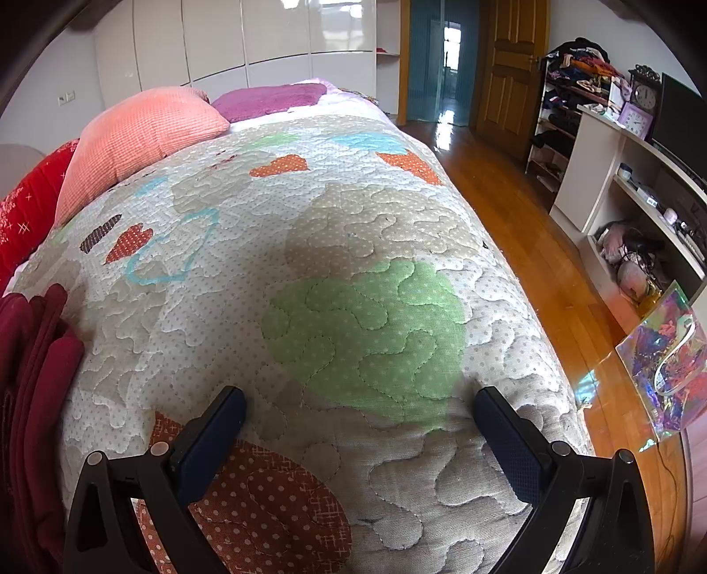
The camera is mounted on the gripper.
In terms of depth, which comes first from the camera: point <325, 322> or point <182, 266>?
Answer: point <325, 322>
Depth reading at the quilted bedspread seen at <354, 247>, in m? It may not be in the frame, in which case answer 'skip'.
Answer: 0.155
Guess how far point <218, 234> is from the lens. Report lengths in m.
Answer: 0.172
